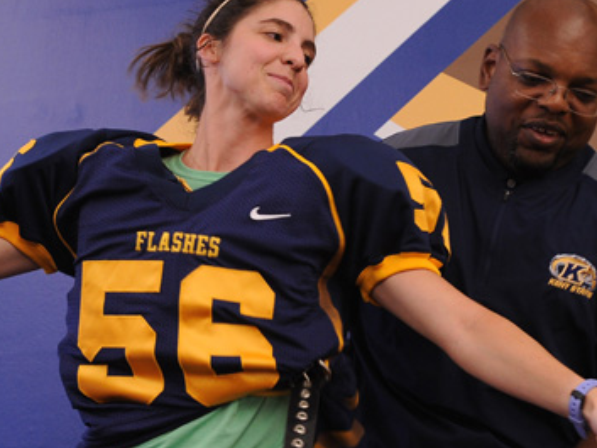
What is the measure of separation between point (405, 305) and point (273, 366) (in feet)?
0.58

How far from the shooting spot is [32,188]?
1.40 m

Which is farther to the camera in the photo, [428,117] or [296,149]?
[428,117]

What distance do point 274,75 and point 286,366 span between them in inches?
17.5

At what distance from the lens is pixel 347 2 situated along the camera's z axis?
2.15 m

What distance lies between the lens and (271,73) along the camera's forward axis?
1431mm

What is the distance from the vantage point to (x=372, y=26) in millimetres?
2119

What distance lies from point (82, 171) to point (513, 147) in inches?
25.6

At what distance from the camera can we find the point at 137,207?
130 cm

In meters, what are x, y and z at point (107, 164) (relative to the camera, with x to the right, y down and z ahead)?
(-0.25, -0.08, 1.36)

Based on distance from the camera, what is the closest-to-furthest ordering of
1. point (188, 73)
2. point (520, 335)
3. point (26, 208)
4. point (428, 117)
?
point (520, 335) < point (26, 208) < point (188, 73) < point (428, 117)

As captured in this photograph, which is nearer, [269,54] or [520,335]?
[520,335]

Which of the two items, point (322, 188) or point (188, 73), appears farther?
point (188, 73)

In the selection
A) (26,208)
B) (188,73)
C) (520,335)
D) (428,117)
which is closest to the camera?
(520,335)

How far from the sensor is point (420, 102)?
81.0 inches

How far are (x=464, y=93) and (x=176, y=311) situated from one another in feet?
3.31

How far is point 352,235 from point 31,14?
142cm

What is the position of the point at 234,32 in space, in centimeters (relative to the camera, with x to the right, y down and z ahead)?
(-9, -28, 150)

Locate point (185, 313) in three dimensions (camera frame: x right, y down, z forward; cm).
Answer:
(-13, 11, 121)

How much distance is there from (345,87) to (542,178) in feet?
2.08

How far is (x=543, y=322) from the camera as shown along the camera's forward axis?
150 centimetres

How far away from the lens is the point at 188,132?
2213 millimetres

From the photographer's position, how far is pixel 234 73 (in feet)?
4.79
